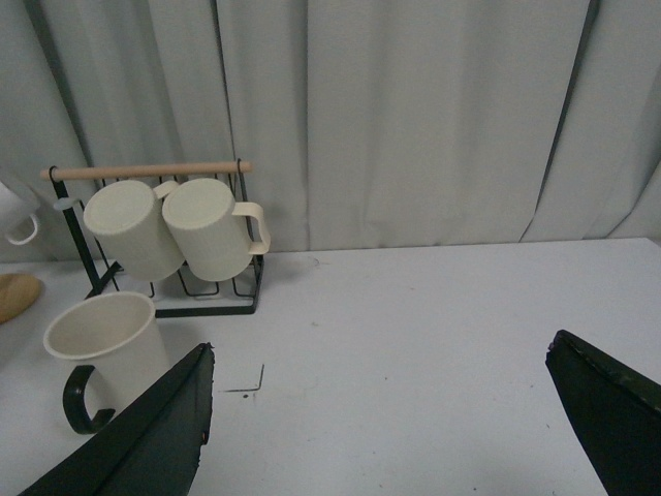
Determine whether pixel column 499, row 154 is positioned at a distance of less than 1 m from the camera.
Yep.
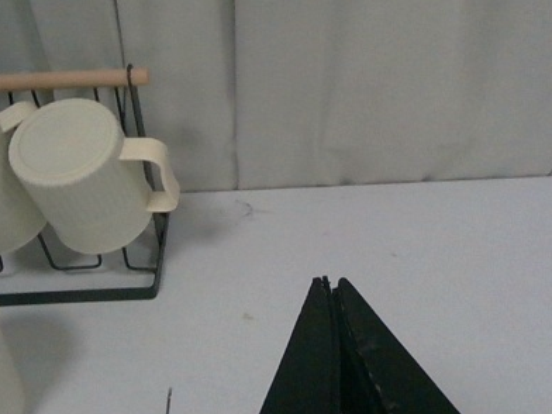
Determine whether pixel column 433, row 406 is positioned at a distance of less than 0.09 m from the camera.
Yep.
